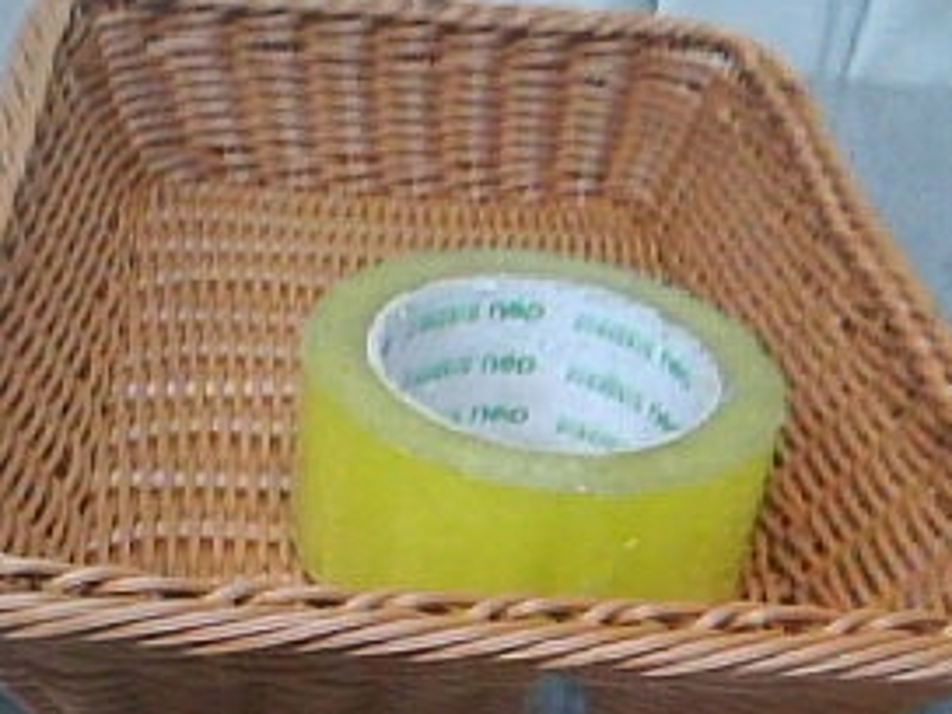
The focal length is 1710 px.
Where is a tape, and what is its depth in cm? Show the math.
Pixel: (474, 456)
Endpoints: (302, 412), (774, 434)
Span in pixels = sqrt((774 - 302)^2 + (434 - 412)^2) = 473 px
Physical span: about 10.2 cm
Distance = focal length * physical span / span in pixels = 1710 * 10.2 / 473 = 36.9 cm
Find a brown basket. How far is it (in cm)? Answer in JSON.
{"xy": [201, 152], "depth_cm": 56.8}
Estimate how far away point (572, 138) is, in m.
0.586
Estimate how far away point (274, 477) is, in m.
0.429
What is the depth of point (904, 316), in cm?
42.5
